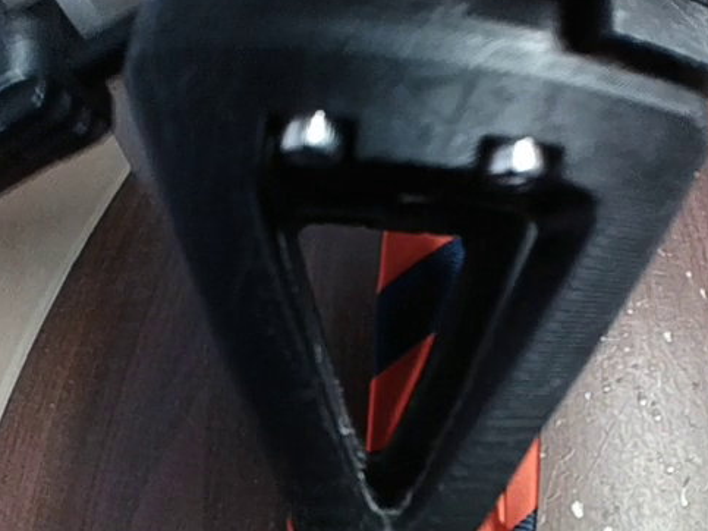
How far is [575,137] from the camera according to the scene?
4.2 centimetres

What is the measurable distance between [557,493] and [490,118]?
103mm

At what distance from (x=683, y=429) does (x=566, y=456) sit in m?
0.036

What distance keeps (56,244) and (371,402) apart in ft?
0.435

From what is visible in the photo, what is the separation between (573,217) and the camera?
0.047 metres

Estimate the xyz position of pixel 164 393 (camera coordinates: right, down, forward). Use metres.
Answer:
(-0.058, 0.037, 0.138)

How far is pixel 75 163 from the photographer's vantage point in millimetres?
169

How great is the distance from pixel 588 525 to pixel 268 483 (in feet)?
0.271

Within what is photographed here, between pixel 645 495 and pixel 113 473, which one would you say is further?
pixel 113 473

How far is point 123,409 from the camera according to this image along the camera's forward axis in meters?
0.137

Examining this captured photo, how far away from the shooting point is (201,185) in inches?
1.71

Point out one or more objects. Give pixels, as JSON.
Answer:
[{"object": "tie", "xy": [400, 330]}]

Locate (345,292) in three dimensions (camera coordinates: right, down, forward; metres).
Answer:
(-0.003, 0.008, 0.150)

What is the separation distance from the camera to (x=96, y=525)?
0.117 meters

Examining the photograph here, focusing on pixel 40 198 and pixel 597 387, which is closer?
pixel 597 387

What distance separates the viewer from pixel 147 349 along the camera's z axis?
0.486 ft

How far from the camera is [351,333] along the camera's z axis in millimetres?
141
